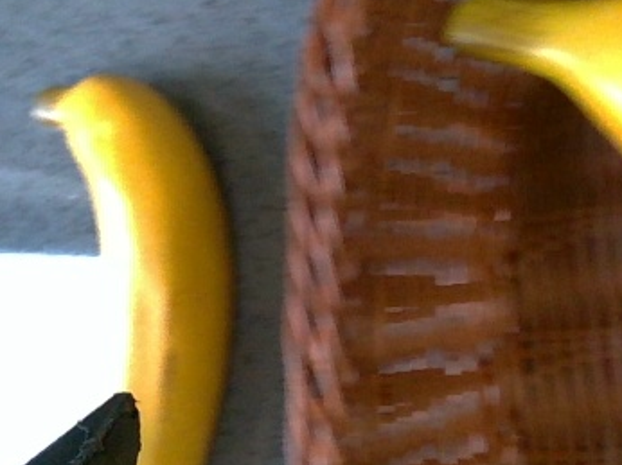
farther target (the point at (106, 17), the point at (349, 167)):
the point at (106, 17)
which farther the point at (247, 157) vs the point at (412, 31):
the point at (247, 157)
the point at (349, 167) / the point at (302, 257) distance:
1.0 inches
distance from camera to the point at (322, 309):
6.6 inches
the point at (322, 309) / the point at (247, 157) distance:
4.3 inches
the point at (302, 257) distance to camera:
6.8 inches
